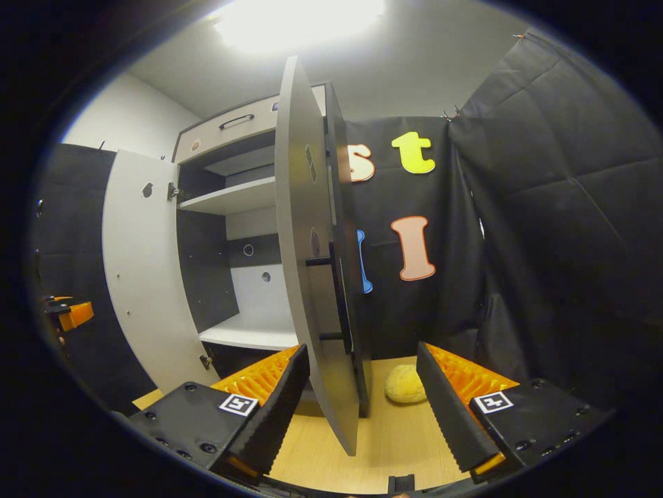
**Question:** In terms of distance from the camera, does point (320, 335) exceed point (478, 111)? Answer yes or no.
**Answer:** No.

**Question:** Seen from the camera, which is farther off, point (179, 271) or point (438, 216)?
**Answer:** Seen from the camera, of point (179, 271) and point (438, 216) the further one is point (438, 216).

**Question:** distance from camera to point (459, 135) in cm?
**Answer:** The camera is separated from point (459, 135) by 83cm.

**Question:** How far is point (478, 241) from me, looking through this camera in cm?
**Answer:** Seen from the camera, point (478, 241) lies at a depth of 84cm.

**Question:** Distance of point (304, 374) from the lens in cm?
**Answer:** The photo places point (304, 374) at a depth of 13cm.

